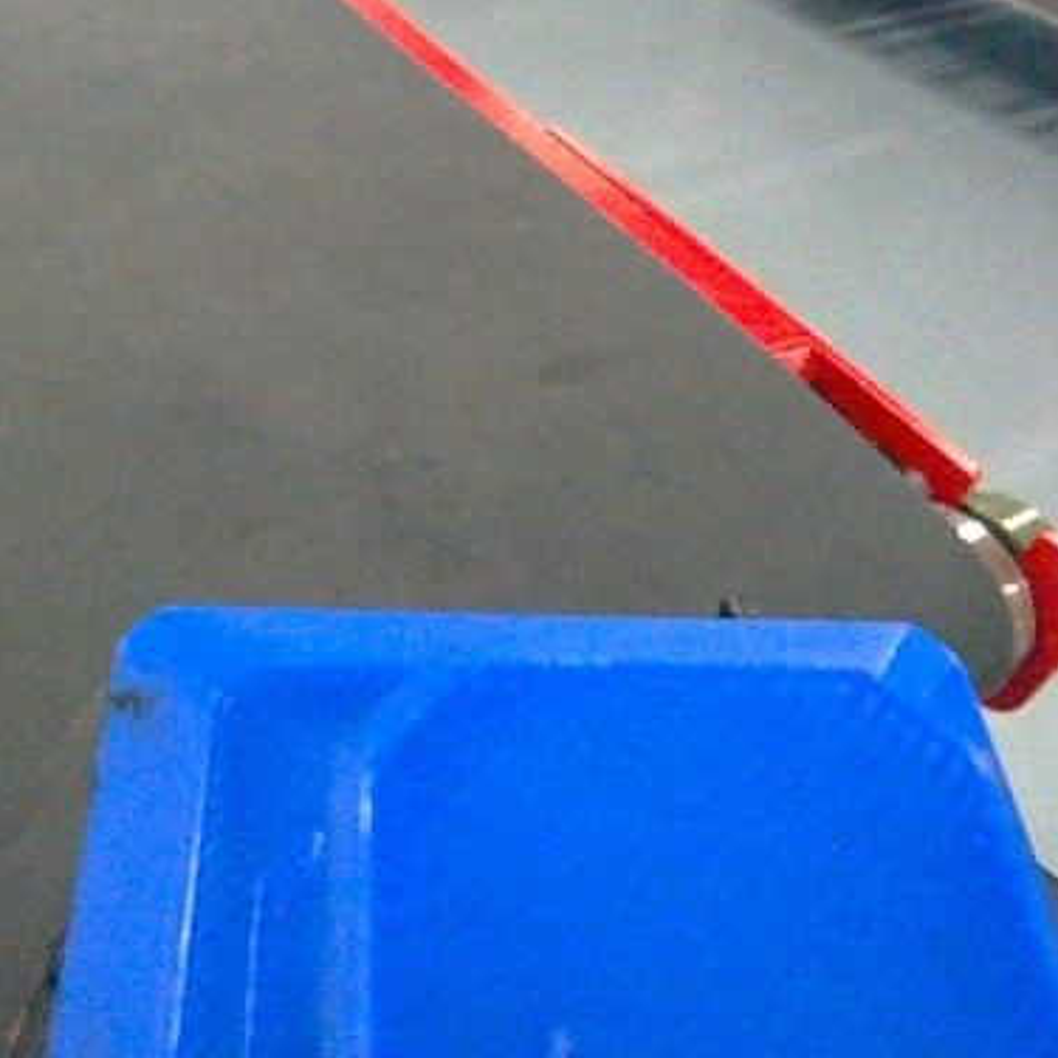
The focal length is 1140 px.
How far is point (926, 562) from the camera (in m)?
0.477
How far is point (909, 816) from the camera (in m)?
0.063
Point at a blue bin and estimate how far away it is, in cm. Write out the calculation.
Pixel: (576, 830)
Edges: (88, 833), (1022, 833)
Apparent size = 1022 − 88 = 934 px
True size ≈ 5.3 cm
Depth = focal length × true size ÷ apparent size = 1140 × 5.3 ÷ 934 = 6.5 cm
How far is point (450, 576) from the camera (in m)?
0.437
